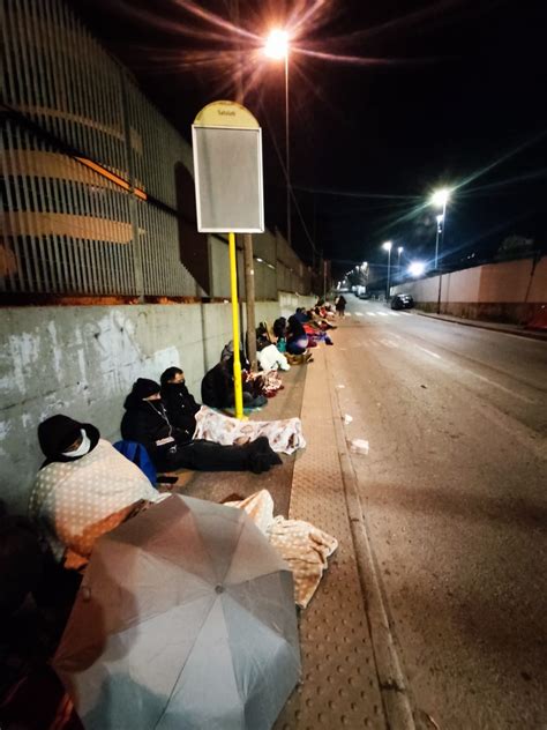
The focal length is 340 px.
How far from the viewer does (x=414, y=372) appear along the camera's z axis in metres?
8.02

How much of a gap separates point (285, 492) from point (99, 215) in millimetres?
3440

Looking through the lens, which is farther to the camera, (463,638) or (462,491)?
(462,491)

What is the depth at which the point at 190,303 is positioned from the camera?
5676 mm

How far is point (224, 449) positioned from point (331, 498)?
129cm

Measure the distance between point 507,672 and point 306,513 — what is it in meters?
1.52

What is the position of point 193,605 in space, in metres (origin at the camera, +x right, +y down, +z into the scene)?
(-0.29, 0.87, 1.21)

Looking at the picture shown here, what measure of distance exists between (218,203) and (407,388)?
15.9 ft

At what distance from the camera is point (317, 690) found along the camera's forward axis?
5.29 feet

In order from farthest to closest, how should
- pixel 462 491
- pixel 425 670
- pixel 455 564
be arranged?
pixel 462 491 → pixel 455 564 → pixel 425 670

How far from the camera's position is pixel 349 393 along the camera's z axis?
257 inches

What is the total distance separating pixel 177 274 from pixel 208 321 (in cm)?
124

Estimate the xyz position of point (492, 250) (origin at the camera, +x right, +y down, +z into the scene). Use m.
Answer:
(25.02, -13.14, 38.62)

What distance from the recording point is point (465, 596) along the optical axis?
2078mm

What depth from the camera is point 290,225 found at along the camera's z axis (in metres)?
19.1

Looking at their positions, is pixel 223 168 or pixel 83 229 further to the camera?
pixel 223 168

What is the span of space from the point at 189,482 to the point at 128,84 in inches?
188

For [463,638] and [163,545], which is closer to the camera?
[163,545]

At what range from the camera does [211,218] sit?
4172 millimetres

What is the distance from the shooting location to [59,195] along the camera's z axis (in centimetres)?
306

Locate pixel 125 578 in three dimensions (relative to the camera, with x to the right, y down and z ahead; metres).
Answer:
(-0.58, 0.83, 1.31)

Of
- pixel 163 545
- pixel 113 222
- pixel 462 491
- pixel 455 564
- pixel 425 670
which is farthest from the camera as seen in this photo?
pixel 113 222

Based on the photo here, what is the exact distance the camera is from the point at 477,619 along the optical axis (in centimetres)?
193
